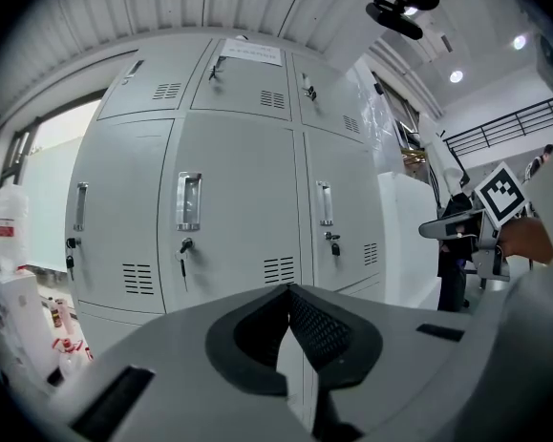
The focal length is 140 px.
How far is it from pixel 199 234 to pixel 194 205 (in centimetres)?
5.4

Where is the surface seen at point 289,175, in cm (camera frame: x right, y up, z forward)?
(3.0, 10.7, 32.4)

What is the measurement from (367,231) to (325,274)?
7.52 inches

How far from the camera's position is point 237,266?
0.883 feet

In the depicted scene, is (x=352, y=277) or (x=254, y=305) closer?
(x=254, y=305)

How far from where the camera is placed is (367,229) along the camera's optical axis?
0.388 meters

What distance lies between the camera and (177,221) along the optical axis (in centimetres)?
23.5

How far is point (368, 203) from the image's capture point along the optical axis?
0.397 meters

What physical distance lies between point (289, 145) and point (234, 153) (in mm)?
138

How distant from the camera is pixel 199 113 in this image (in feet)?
0.887

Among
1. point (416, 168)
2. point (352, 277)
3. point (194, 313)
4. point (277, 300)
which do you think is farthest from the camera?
point (416, 168)

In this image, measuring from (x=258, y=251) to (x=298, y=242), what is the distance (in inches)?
3.62

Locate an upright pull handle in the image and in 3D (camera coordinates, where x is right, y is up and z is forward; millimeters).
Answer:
(188,201), at (-163, 34, 246)

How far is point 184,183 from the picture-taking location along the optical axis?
0.793 ft

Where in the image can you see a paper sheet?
(249, 52)

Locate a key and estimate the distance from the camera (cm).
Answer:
[184, 248], 21.5 cm

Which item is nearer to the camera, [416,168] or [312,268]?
[312,268]

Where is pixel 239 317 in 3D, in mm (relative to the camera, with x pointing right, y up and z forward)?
(-20, -49, 66)

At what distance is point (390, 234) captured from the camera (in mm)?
376

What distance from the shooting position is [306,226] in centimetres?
32.6
